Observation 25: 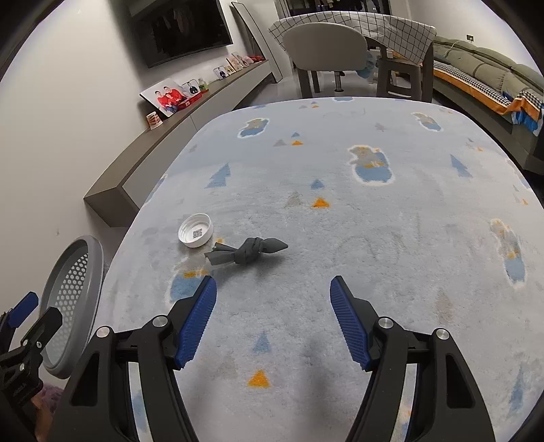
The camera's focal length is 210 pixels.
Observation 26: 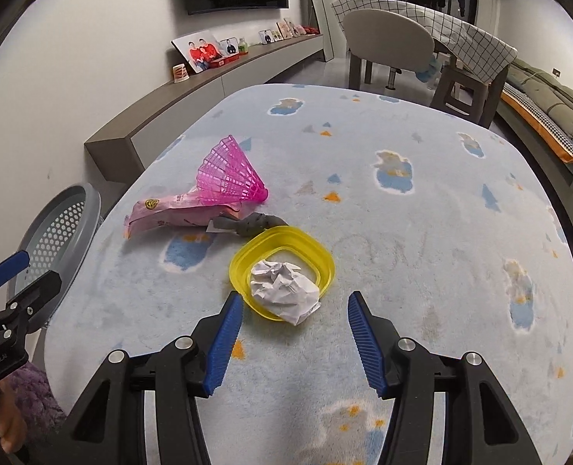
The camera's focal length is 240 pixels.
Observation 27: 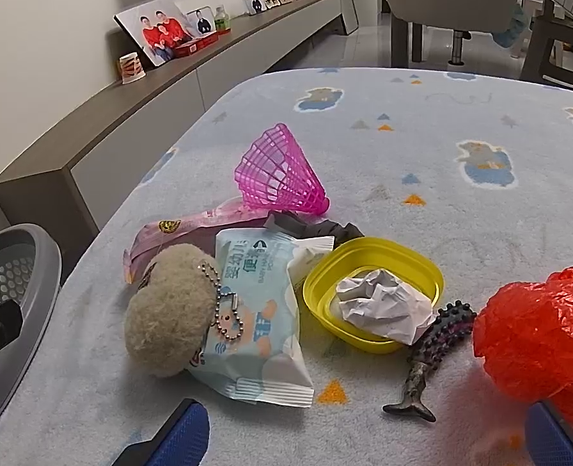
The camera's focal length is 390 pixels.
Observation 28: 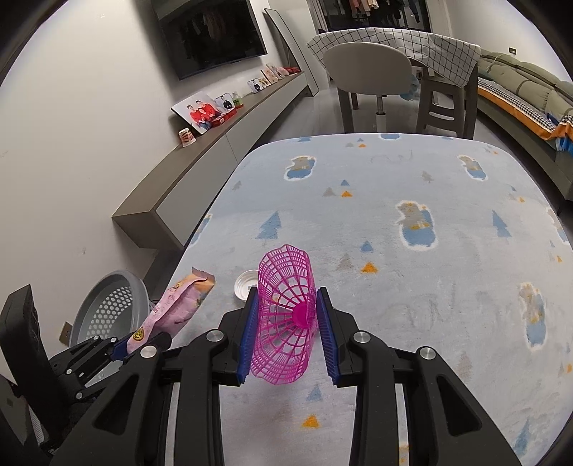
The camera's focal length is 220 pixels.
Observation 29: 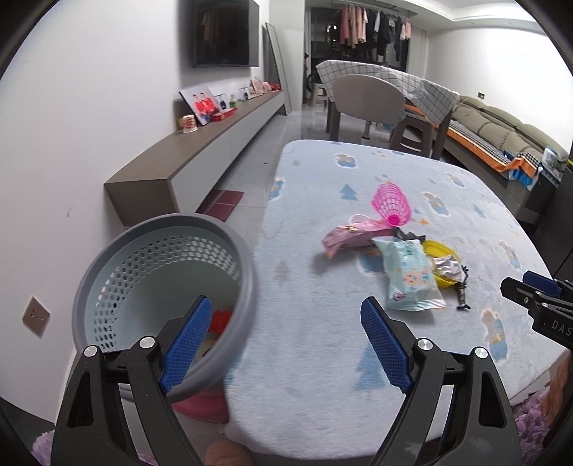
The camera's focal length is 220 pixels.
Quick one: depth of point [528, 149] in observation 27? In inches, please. 13.6
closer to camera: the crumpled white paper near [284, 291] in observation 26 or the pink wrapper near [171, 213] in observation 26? crumpled white paper
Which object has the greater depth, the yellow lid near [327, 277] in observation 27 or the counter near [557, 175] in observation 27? counter
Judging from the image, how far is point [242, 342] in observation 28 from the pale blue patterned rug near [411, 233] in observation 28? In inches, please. 9.8
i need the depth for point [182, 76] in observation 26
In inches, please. 32.8
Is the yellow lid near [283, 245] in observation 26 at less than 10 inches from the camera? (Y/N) Y.
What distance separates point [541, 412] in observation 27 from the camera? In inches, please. 3.3
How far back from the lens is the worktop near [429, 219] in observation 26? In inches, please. 8.6
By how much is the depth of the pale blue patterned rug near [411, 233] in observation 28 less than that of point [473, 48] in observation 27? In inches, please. 85.1
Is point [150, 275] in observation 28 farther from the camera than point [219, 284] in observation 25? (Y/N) Y.
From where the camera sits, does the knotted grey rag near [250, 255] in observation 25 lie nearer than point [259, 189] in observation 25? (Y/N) Y.
